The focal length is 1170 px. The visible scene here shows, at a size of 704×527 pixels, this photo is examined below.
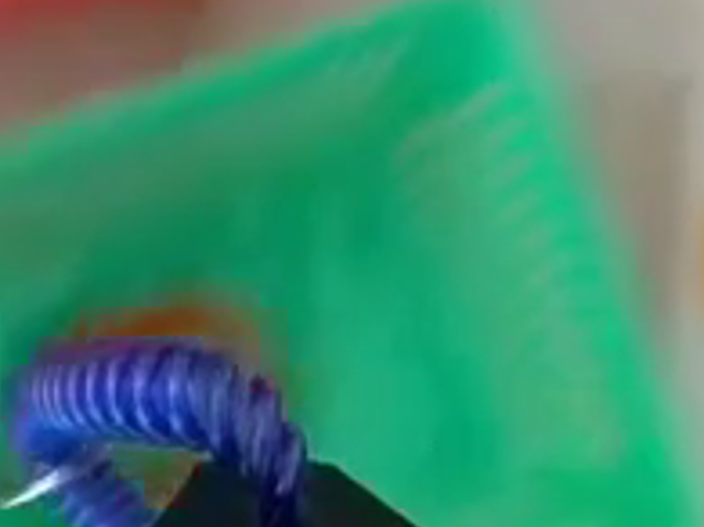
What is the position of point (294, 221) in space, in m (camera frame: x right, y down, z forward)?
(-0.014, -0.009, 0.265)

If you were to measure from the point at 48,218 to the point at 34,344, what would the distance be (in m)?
0.03

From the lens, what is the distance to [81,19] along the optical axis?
0.854ft

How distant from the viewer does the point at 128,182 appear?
0.23m

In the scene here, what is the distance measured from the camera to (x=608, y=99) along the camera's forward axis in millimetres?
288

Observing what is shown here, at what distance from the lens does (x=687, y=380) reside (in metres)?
0.29

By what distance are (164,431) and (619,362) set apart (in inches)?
5.16

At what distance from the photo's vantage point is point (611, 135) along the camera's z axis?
0.944 feet

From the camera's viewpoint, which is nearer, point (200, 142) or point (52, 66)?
point (200, 142)

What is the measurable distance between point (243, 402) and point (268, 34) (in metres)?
0.18

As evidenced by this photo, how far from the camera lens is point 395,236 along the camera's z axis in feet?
0.89

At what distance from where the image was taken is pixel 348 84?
23.2 cm

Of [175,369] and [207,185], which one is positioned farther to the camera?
[207,185]

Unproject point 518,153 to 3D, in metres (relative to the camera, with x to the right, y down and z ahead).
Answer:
(0.029, -0.020, 0.225)

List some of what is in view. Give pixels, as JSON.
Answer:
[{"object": "purple ring", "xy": [153, 416]}]

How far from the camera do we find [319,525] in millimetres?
91

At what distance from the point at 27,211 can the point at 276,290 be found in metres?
0.07

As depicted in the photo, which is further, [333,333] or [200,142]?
[333,333]
